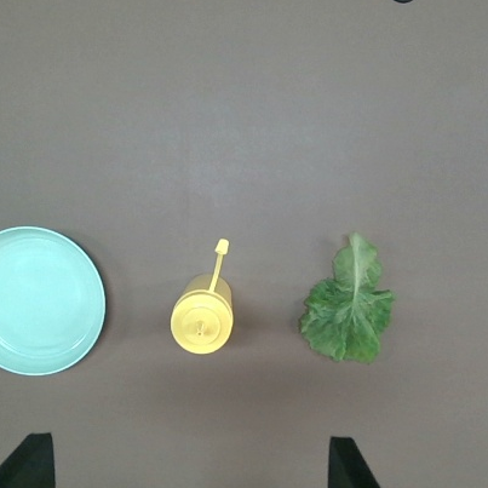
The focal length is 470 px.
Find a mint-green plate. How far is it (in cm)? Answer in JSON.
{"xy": [32, 294], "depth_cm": 62.8}
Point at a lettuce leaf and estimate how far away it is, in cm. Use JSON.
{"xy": [346, 317], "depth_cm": 61.2}
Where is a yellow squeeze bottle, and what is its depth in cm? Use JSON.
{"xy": [201, 321], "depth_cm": 46.1}
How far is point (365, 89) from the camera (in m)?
0.593
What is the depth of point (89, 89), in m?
0.601
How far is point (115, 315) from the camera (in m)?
0.637
